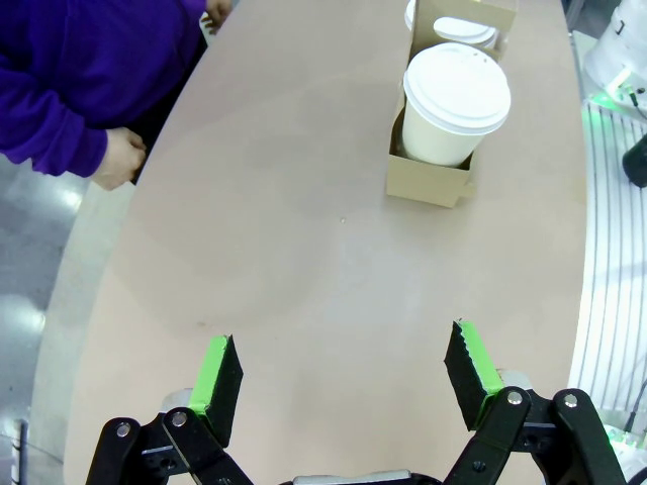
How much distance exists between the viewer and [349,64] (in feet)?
1.611

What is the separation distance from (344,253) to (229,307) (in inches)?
5.77

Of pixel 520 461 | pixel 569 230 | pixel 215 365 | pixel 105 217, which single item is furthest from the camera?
pixel 105 217

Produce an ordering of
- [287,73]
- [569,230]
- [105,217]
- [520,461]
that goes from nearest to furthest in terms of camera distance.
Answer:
1. [520,461]
2. [569,230]
3. [287,73]
4. [105,217]

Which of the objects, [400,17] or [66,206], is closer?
[400,17]

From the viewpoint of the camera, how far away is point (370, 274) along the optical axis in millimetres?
402

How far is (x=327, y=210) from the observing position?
43.0cm

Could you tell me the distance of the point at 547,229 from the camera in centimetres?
38.7

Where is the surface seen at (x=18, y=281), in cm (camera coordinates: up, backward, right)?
(-19.4, -158.8, -175.9)

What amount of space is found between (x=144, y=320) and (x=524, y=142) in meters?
0.546

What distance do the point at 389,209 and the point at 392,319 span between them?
127 mm

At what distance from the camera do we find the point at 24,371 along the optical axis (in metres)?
1.424

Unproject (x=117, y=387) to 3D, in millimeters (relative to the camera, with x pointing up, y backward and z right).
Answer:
(-183, -403, -269)

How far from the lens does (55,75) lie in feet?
1.258

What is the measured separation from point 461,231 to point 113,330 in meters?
0.457

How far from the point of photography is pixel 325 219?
428 mm

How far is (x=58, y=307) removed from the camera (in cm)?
149.4

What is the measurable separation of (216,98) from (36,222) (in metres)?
1.891

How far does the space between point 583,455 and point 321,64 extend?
54.6 centimetres

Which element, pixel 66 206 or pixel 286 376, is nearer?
pixel 286 376

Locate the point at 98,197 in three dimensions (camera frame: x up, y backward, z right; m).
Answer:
(0.258, -1.625, -1.151)

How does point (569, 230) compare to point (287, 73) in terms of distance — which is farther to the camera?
point (287, 73)

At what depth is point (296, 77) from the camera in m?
0.497
